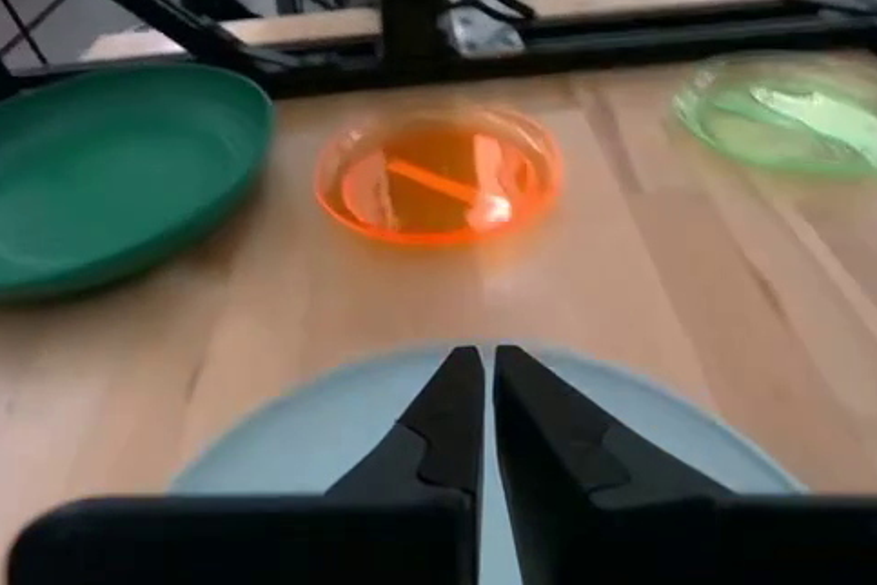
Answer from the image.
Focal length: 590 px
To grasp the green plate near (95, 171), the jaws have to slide left.
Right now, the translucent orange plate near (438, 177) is 28.1 cm from the gripper tips.
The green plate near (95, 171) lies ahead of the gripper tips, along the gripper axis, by 31.8 cm.
